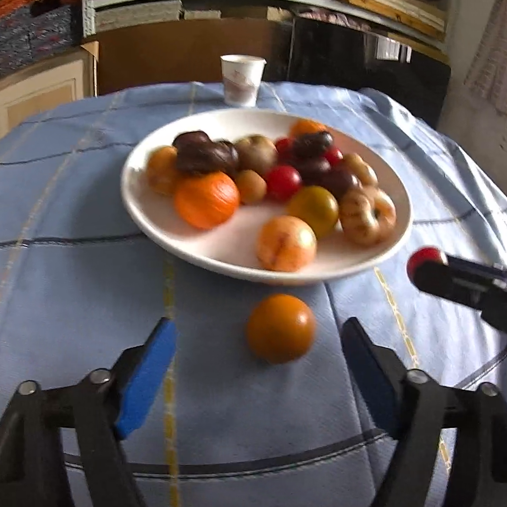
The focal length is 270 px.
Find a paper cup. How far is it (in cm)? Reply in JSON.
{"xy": [241, 79], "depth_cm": 37.2}
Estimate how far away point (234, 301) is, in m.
0.18
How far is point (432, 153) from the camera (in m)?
0.39
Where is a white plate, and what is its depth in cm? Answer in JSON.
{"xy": [138, 209], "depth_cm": 17.5}
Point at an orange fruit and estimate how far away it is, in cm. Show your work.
Position in the image: (281, 327)
Opposite edges: (276, 364), (285, 294)
Apparent span = √((285 - 276)² + (364 - 294)²) = 71 px
Real span ≈ 3.8 cm
Distance = focal length · real span / apparent span = 270 · 3.8 / 71 = 14.5 cm
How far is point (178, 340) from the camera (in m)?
0.15
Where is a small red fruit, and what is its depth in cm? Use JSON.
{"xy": [424, 257], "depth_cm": 13.2}
